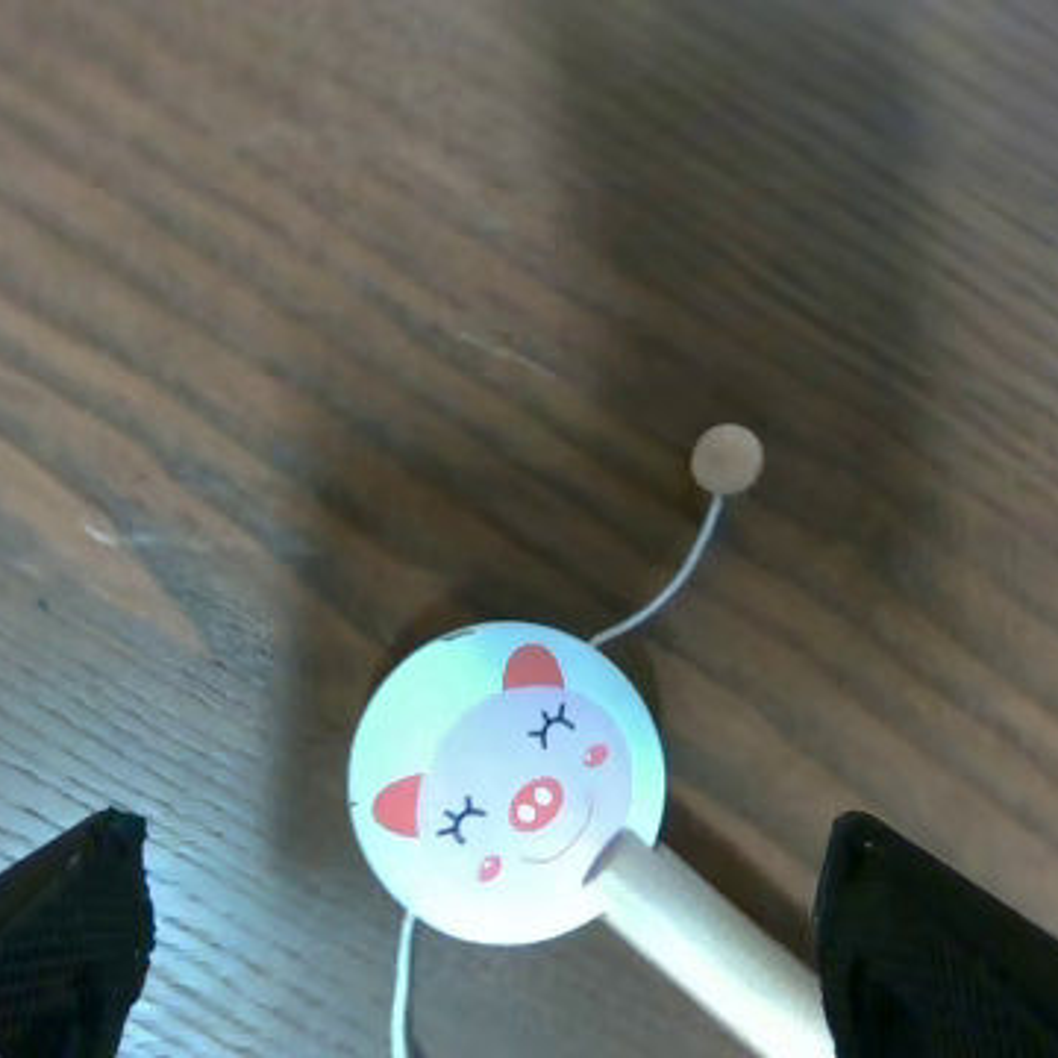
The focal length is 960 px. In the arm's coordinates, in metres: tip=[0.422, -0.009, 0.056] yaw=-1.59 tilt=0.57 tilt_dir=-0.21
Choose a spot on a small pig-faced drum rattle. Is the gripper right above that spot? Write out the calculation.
Small pig-faced drum rattle: pixel (506, 780)
Spot straight below the gripper: (421, 782)
Gap right in the image ≈ 0.014 m
Gap up in the image ≈ 0.000 m
Image right, in the arm's axes = (cos(yaw), sin(yaw)) = (cos(-1.59), sin(-1.59)) = (-0.019, -1.000)
Image up, in the arm's axes = (-sin(yaw), cos(yaw)) = (1.000, -0.019)
Move = gap right * image right + gap up * image up = 0.014 * (-0.019, -1.000) + 0.000 * (1.000, -0.019) = (0.000, -0.014) m
Target = tip + move = (0.422, -0.009) + (0.000, -0.014) = (0.422, -0.023) m
Distance to move = sqrt(0.000^2 + (-0.014)^2) = 0.014 m
Lined up (within 0.02 m)? 0.014 < 0.02, so yes
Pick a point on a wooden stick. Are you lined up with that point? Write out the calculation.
Wooden stick: pixel (715, 947)
Spot straight below the gripper: (421, 782)
Gap right in the image ≈ 0.048 m
Gap up in the image ≈ -0.026 m
Image right, in the arm's axes = (cos(yaw), sin(yaw)) = (cos(-1.59), sin(-1.59)) = (-0.019, -1.000)
Image up, in the arm's axes = (-sin(yaw), cos(yaw)) = (1.000, -0.019)
Move = gap right * image right + gap up * image up = 0.048 * (-0.019, -1.000) + (-0.026) * (1.000, -0.019) = (-0.027, -0.048) m
Target = tip + move = (0.422, -0.009) + (-0.027, -0.048) = (0.395, -0.057) m
Distance to move = sqrt((-0.027)^2 + (-0.048)^2) = 0.055 m
Lined up (within 0.02 m)? 0.055 >= 0.02, so no
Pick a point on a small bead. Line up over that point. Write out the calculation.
Small bead: pixel (727, 456)
Spot straight below the gripper: (421, 782)
Gap right in the image ≈ 0.053 m
Gap up in the image ≈ 0.054 m
Image right, in the arm's axes = (cos(yaw), sin(yaw)) = (cos(-1.59), sin(-1.59)) = (-0.019, -1.000)
Image up, in the arm's axes = (-sin(yaw), cos(yaw)) = (1.000, -0.019)
Move = gap right * image right + gap up * image up = 0.053 * (-0.019, -1.000) + 0.054 * (1.000, -0.019) = (0.053, -0.054) m
Target = tip + move = (0.422, -0.009) + (0.053, -0.054) = (0.475, -0.063) m
Distance to move = sqrt(0.053^2 + (-0.054)^2) = 0.076 m
Lined up before the move (within 0.02 m)? 0.076 >= 0.02, so no
